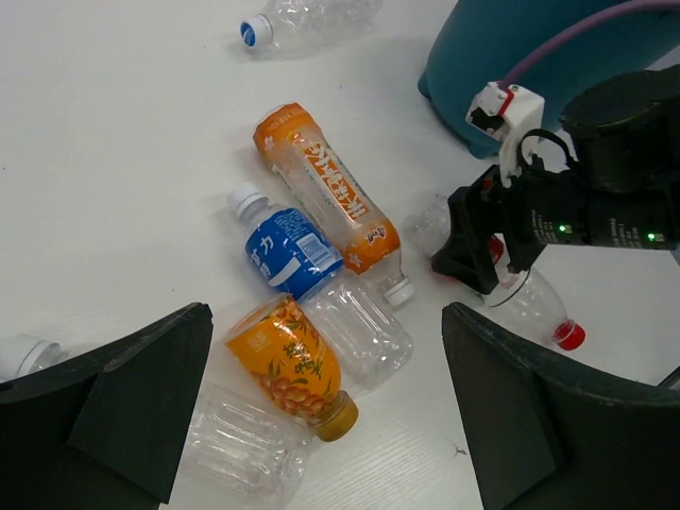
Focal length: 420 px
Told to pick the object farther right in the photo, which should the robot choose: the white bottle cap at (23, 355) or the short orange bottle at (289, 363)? The short orange bottle.
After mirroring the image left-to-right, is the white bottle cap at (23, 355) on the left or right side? Right.
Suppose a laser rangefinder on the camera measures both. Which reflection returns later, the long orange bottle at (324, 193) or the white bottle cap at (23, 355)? The long orange bottle.
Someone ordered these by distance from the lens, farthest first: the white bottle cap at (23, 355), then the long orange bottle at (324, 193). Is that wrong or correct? Wrong.
